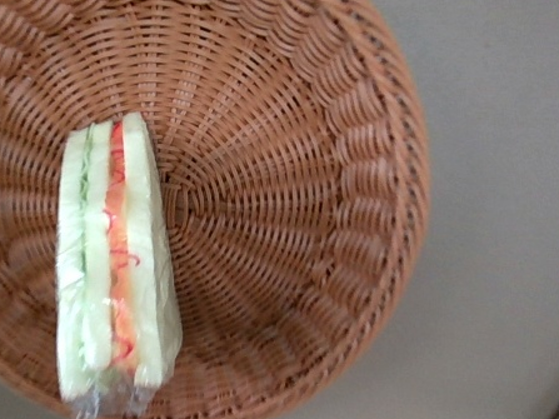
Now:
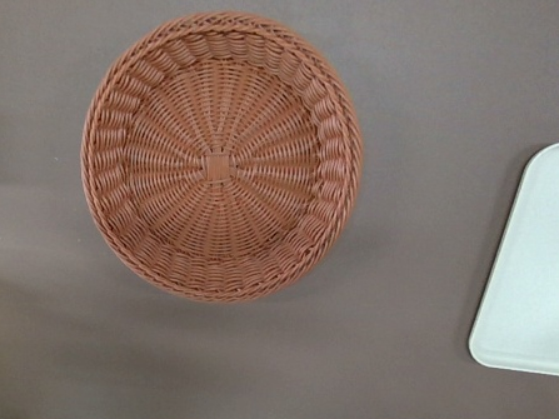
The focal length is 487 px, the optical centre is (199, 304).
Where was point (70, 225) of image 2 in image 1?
out of view
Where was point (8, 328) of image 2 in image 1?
out of view
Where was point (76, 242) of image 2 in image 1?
out of view
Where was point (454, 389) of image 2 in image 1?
out of view
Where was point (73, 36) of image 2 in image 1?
out of view
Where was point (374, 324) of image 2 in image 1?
out of view
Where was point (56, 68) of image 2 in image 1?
out of view
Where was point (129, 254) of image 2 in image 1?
out of view
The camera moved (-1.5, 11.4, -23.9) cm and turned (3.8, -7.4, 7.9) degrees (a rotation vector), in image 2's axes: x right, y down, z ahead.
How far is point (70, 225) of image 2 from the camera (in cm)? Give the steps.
Match in image 1: out of view, so can't triangulate
Estimated depth ≈ 60.1 cm
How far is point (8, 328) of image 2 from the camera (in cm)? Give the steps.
Match in image 1: out of view, so can't triangulate
Estimated depth ≈ 66.1 cm
